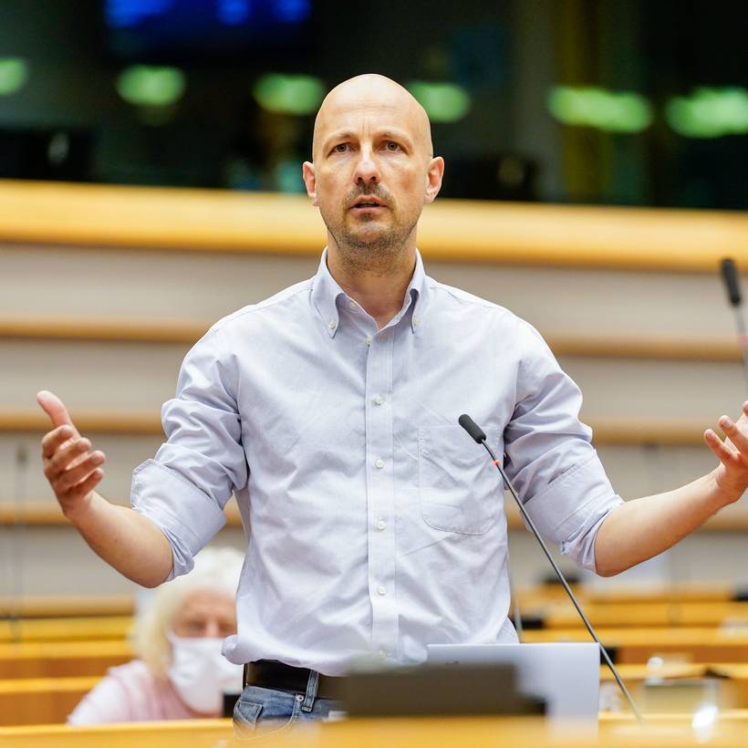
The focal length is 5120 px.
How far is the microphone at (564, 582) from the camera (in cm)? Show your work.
Edges: (461, 414), (636, 708)
True size across the view ≈ 41.9 cm
Size in the image = sqrt((636 - 461)^2 + (708 - 414)^2) = 342 px
Depth = focal length * true size / size in the image = 5120 * 41.9 / 342 = 627.3 cm
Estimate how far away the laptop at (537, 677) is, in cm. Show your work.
Edges: (426, 658), (601, 658)
True size across the view ≈ 20.7 cm
Size in the image = 601 - 426 = 175 px
Depth = focal length * true size / size in the image = 5120 * 20.7 / 175 = 605.6 cm
